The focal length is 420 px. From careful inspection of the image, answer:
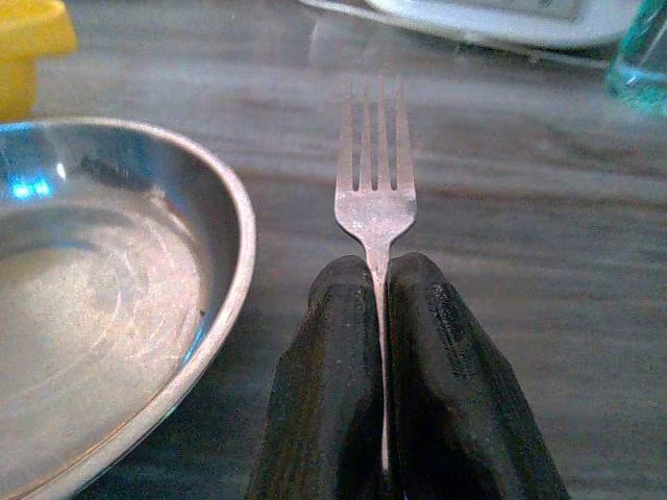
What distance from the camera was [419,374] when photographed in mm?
62

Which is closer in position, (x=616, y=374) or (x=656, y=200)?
(x=616, y=374)

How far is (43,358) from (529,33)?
1.158 feet

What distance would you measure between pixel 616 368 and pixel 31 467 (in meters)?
0.17

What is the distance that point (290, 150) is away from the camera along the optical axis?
22.3 centimetres

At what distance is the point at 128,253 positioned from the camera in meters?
0.15

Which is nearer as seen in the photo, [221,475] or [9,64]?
[221,475]

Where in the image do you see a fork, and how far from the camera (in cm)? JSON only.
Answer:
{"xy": [375, 198], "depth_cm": 11.9}

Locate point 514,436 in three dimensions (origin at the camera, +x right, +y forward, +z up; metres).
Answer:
(0.024, 0.055, -0.026)

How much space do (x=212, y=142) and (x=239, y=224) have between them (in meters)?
0.11

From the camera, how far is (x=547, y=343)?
0.14 meters

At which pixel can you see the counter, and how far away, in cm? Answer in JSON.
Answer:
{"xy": [499, 260], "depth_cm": 17.2}

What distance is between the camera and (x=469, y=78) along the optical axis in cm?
30.1

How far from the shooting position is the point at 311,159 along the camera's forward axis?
0.22 metres

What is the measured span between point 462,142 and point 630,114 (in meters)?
0.13

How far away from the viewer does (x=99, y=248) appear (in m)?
0.16

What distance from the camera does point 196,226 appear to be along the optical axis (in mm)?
161

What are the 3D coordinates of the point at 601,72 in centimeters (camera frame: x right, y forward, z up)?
(20.1, 31.5, 12.7)

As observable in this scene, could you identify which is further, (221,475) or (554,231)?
(554,231)
